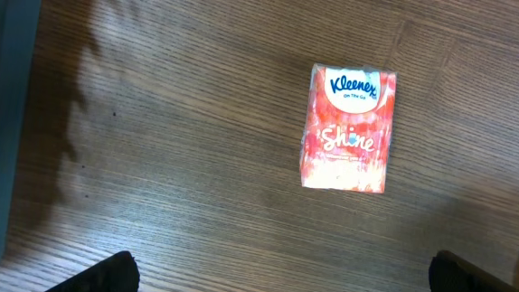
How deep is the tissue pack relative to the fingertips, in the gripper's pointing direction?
95 mm
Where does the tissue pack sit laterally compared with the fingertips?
right: 39 mm
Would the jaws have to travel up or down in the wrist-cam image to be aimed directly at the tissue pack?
up
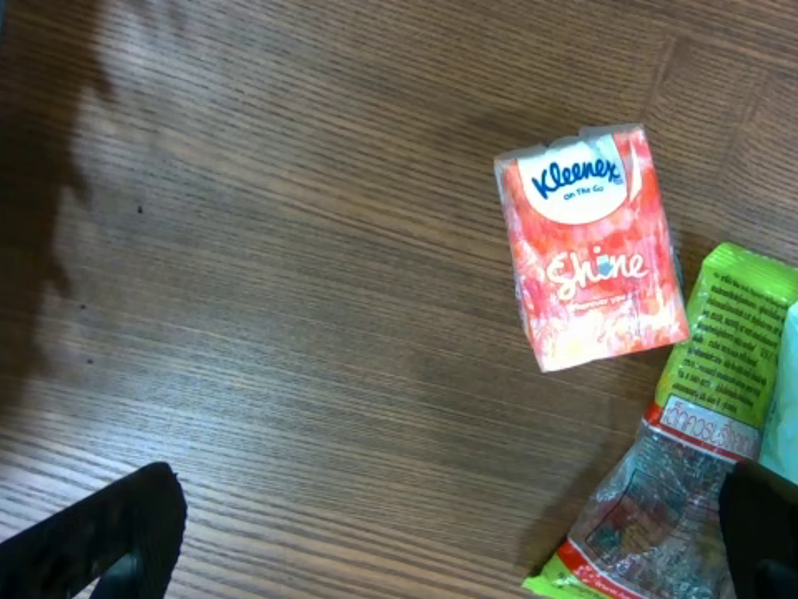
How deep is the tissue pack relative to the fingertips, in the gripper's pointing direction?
95 mm
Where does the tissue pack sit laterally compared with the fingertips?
right: 45 mm
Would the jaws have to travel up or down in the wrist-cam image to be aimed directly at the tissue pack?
up
